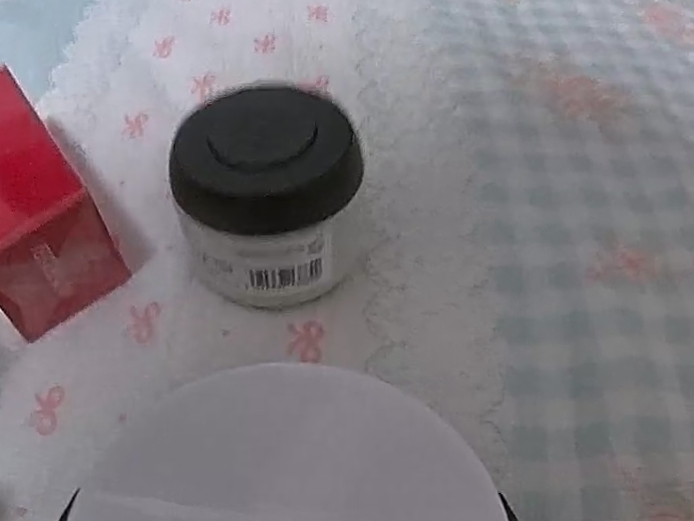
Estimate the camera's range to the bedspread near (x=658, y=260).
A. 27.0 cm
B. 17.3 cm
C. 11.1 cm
B. 17.3 cm
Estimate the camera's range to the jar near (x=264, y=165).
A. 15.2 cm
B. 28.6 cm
A. 15.2 cm
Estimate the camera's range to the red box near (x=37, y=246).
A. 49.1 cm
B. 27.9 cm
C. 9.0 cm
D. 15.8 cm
D. 15.8 cm
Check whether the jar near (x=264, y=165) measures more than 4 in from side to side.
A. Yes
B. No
B. No
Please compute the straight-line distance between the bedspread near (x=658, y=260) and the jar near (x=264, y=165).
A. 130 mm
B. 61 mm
A. 130 mm
